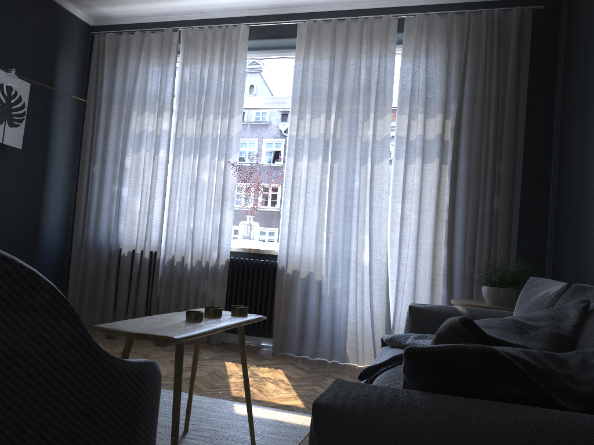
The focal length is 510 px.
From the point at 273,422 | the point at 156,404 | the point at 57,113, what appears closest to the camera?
the point at 156,404

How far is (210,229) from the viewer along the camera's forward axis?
4450mm

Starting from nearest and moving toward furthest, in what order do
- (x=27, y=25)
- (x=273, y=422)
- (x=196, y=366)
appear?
(x=196, y=366)
(x=273, y=422)
(x=27, y=25)

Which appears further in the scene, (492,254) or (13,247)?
(13,247)

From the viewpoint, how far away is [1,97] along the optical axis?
410 cm

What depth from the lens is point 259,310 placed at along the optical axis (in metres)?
4.31

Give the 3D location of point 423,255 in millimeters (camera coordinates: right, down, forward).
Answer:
(956, 186, 3896)

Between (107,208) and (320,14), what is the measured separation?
260 cm

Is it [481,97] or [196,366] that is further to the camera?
[481,97]

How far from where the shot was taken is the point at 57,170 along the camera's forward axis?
486 cm

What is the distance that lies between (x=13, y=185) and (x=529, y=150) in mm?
4234

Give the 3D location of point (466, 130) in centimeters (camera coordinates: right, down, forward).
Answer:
(129, -77, 391)

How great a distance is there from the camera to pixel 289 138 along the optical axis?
14.1 ft

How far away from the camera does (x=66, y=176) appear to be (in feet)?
16.4

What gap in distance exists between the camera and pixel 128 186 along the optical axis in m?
4.76

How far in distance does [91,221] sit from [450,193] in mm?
3216

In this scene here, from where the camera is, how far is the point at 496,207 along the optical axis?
12.5ft

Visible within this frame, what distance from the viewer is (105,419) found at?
94 centimetres

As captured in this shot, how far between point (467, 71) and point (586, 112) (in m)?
1.16

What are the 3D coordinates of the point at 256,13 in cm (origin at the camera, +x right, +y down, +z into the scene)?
(-36, -196, 465)

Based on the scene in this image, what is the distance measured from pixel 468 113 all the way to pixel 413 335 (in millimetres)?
2182

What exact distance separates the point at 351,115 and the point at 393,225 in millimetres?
949

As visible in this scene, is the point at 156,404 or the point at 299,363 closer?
the point at 156,404
